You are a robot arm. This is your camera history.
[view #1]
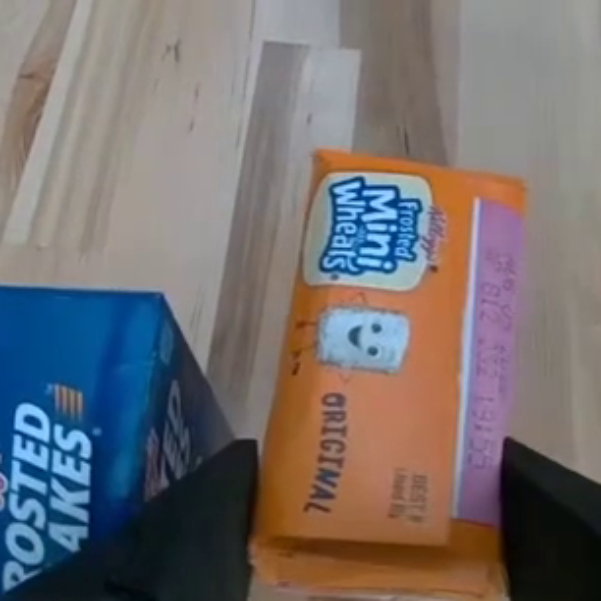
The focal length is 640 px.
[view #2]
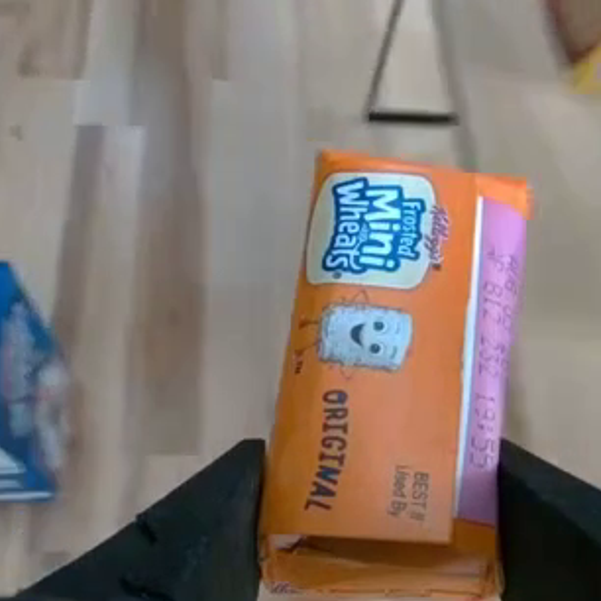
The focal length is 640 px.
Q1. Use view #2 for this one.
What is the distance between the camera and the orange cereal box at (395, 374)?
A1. 96 mm

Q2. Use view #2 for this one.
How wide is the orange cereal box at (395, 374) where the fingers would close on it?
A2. 34 mm

